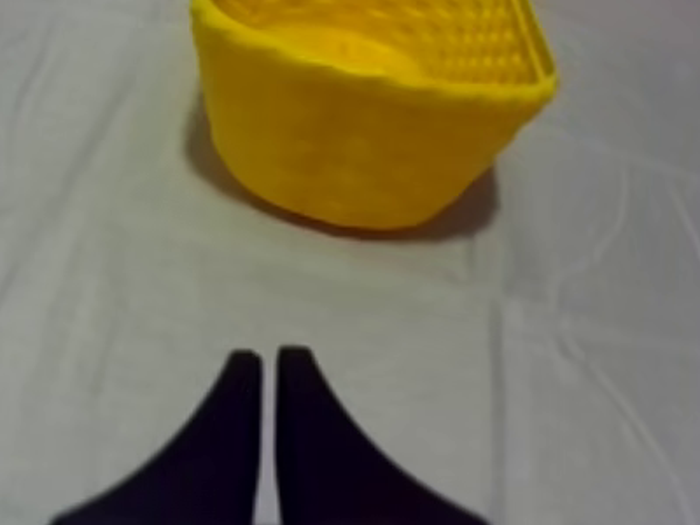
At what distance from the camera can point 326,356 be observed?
310 mm

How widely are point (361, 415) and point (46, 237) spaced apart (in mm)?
173

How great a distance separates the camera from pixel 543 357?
340mm

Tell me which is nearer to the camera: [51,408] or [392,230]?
[51,408]

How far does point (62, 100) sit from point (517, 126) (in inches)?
10.22

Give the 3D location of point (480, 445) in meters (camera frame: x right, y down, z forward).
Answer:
(0.060, 0.083, 0.299)

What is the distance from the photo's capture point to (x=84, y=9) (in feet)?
1.44

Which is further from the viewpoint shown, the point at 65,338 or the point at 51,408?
the point at 65,338

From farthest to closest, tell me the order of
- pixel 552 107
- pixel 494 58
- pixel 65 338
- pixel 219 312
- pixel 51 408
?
pixel 552 107
pixel 494 58
pixel 219 312
pixel 65 338
pixel 51 408

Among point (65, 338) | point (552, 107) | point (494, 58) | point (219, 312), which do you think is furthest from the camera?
point (552, 107)

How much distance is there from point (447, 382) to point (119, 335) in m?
0.15

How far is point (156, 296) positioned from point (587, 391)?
22.0 cm

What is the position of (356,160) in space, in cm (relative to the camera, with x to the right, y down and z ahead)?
(0.3, -4.7, 31.2)

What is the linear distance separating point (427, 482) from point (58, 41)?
0.36 metres

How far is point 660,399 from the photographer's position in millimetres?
343

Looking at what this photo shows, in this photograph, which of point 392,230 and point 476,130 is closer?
point 476,130

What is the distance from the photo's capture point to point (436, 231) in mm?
379

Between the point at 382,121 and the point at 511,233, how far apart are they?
13.9 centimetres

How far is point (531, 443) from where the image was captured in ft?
1.00

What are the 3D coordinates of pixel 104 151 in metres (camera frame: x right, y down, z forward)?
(-0.135, -0.061, 0.355)

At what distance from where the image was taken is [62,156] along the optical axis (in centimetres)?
34.4

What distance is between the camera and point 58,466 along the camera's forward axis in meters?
0.24

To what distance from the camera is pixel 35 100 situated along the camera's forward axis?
0.37m
